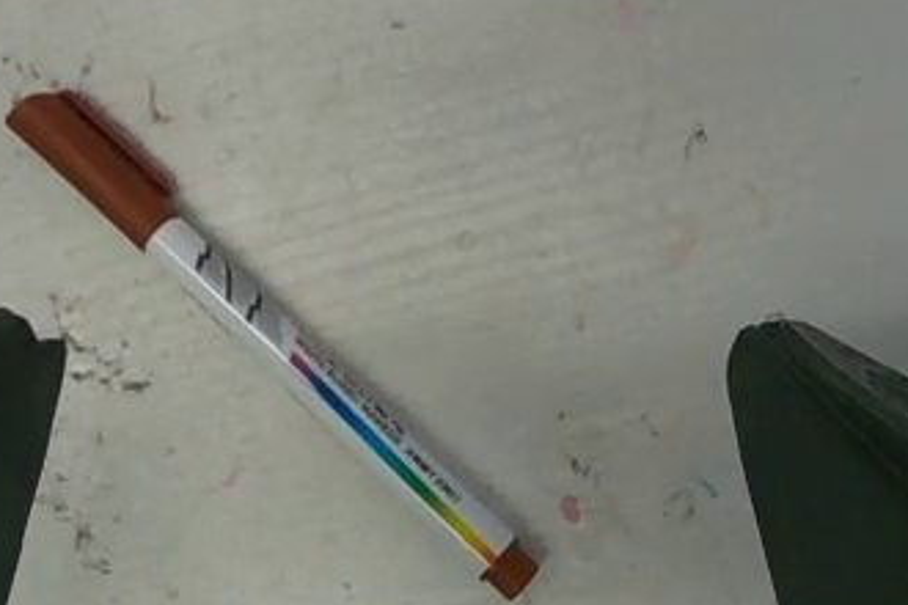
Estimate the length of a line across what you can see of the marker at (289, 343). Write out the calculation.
Actual size ~ 14.0 cm
Edges: (30, 97), (533, 575)
Size in pixels = sqrt((533 - 30)**2 + (575 - 97)**2) = 694 px
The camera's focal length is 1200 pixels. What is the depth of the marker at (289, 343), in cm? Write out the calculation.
Depth = focal length * actual size / size in pixels = 1200 * 14.0 / 694 = 24.2 cm
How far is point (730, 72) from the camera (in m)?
0.229
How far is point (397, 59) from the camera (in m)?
0.243
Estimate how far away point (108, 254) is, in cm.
25.4
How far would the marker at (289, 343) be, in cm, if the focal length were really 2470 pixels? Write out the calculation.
Depth = focal length * actual size / size in pixels = 2470 * 14.0 / 694 = 49.8 cm
